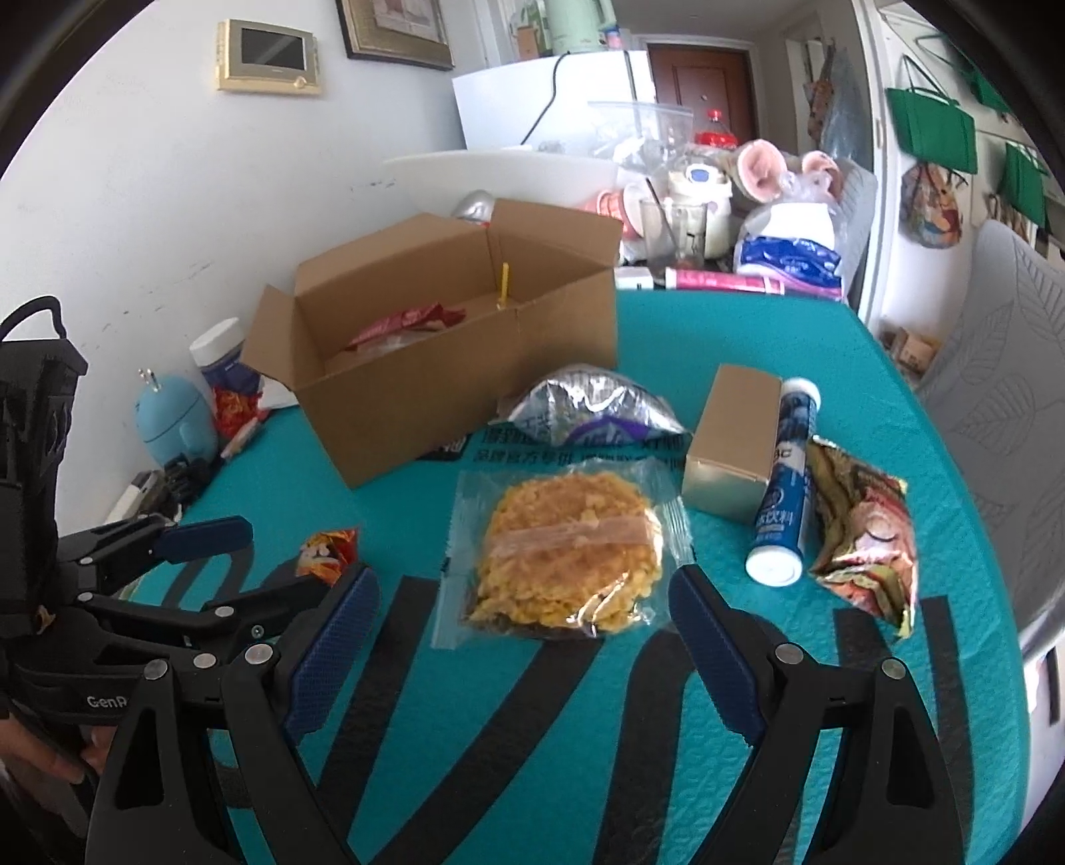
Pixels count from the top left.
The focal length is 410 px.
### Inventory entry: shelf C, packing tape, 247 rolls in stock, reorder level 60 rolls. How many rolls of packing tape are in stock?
There are 247 rolls of packing tape in stock.

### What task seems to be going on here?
Picking up packaged snacks with a gripper

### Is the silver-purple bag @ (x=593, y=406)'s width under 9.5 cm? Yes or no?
Yes

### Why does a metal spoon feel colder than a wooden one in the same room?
Metal conducts heat away from your hand faster than wood does.

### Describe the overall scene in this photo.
A black gripper with blue pads reaches over a table with a teal cover, where packaged snacks, a tube and cardboard boxes are laid out. More household clutter sits at the far end of the table. Behind it are a white wall, a brown door and green bags hanging on the right.

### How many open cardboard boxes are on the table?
Just one

